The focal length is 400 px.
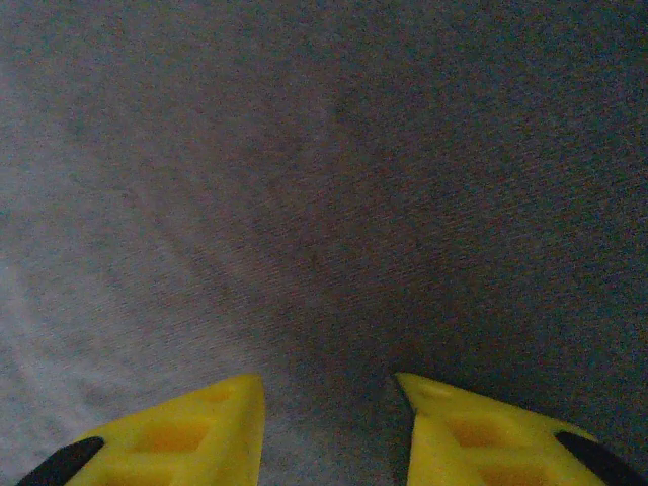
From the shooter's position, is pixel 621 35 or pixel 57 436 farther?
pixel 57 436

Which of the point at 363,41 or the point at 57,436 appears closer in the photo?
the point at 363,41

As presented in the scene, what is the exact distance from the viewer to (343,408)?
100 mm

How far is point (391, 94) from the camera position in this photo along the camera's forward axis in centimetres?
7.5

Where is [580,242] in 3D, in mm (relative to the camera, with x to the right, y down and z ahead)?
(47, 0, 72)

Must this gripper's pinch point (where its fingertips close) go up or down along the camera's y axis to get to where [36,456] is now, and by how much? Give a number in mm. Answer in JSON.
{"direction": "down", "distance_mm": 49}

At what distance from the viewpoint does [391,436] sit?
0.089 m

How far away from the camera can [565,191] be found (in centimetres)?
7.0

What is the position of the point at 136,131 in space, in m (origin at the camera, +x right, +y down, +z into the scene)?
(-0.045, -0.028, 0.097)

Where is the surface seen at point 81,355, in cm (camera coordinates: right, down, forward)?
(-7.8, 3.7, 13.0)

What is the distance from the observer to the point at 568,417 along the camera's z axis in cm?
8.1

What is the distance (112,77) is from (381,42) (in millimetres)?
65

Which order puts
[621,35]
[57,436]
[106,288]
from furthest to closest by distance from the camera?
[57,436]
[106,288]
[621,35]

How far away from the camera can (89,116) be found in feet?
0.332

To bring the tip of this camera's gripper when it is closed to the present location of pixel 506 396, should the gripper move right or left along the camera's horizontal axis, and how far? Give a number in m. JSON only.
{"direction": "right", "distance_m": 0.039}

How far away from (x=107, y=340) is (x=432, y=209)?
105 millimetres

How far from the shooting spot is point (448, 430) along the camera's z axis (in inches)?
2.58

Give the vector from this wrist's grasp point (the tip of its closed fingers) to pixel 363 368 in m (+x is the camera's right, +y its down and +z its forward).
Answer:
(0.009, -0.006, 0.002)

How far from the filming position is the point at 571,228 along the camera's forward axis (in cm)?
7.2

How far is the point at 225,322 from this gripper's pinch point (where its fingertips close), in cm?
3.2

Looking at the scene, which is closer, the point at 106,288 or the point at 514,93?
the point at 514,93

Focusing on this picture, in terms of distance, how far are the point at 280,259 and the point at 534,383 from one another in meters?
0.060

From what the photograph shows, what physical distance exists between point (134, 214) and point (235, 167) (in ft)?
0.113

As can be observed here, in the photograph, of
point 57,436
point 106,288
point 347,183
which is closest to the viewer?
point 347,183

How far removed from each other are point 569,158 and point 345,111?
0.041 meters

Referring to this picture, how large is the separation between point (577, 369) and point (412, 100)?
0.062m

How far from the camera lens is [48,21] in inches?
3.83
